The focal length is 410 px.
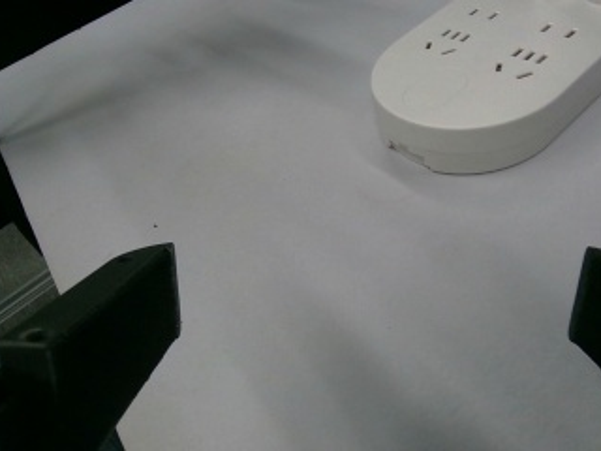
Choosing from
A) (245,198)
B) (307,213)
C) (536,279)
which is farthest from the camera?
(245,198)

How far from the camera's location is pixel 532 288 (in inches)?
6.03

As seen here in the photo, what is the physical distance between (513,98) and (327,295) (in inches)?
4.77

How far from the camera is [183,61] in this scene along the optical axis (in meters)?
0.370

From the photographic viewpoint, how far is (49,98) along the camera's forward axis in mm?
405

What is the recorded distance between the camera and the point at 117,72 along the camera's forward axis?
1.299ft

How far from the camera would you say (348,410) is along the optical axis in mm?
149

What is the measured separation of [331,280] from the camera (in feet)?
0.605

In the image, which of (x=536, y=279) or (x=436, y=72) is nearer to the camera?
(x=536, y=279)

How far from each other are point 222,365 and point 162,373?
0.028 metres

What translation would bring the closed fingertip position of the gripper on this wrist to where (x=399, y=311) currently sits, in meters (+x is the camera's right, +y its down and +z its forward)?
(0.023, 0.029, 0.054)

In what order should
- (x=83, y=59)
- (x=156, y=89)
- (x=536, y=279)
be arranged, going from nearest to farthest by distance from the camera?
1. (x=536, y=279)
2. (x=156, y=89)
3. (x=83, y=59)

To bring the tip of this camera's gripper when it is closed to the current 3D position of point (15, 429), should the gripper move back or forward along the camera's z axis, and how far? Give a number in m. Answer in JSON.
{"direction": "back", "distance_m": 0.052}

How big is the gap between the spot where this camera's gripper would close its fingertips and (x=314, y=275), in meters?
0.080

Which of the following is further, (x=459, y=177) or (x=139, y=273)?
(x=459, y=177)

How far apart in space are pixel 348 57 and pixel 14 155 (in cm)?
28.5

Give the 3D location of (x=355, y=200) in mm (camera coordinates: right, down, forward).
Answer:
(29, -13, 209)

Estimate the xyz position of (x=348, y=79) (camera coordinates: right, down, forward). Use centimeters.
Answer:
(3.3, -9.9, 27.5)

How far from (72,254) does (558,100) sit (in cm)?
27.2

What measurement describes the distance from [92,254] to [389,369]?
0.603ft

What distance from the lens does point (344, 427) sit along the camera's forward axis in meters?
0.146

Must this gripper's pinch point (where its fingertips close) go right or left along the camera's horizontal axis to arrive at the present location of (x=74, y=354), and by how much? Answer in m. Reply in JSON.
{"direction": "left", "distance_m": 0.052}

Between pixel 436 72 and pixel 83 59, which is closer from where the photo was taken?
pixel 436 72

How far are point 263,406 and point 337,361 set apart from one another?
0.033m

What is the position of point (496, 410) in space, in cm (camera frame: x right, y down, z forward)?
(6.6, 6.3, 13.3)

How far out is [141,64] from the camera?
0.390 meters

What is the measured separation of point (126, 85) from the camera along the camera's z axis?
37.3cm
